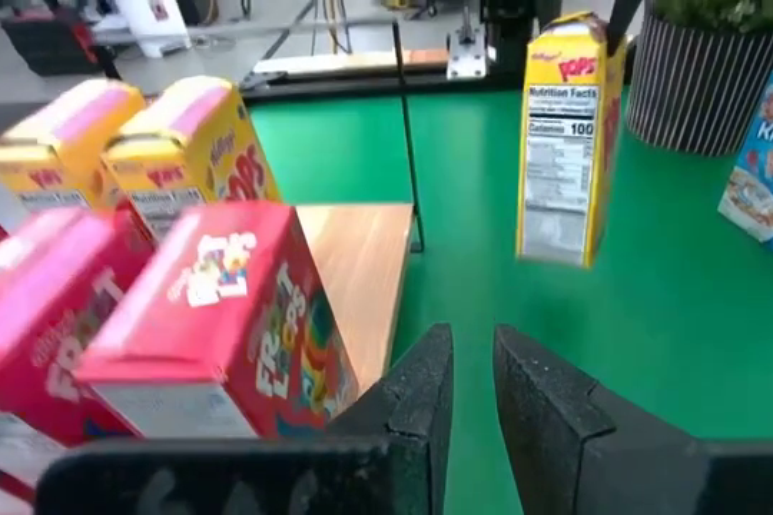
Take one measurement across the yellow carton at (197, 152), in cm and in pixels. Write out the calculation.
Actual size ≈ 7.6 cm
Opposite edges: (120, 184), (252, 130)
Size in the image = sqrt((252 - 120)^2 + (184 - 130)^2) = 143 px
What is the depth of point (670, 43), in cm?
41.3
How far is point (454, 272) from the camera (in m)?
0.367
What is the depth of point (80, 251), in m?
0.155
